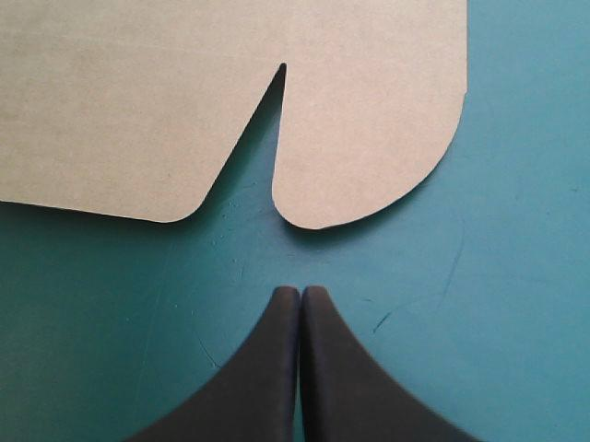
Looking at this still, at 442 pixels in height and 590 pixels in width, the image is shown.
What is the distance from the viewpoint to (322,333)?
0.092 metres

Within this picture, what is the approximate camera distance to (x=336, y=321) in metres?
0.098

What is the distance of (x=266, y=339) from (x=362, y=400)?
2.5cm

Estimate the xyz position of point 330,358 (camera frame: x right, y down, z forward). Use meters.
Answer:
(0.007, 0.029, 0.084)

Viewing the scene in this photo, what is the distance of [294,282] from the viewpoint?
182 millimetres

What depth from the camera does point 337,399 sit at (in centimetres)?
7.0

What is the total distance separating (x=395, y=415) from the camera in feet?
0.216

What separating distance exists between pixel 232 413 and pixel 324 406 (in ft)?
0.044

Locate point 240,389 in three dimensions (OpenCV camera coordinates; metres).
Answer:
(-0.009, 0.030, 0.073)

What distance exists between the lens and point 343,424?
6.3 cm

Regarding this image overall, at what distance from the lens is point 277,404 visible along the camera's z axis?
0.068m

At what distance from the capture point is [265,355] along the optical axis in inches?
3.30

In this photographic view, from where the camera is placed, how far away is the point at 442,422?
65 mm

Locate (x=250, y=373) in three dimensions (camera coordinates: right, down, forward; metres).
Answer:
(-0.007, 0.030, 0.078)
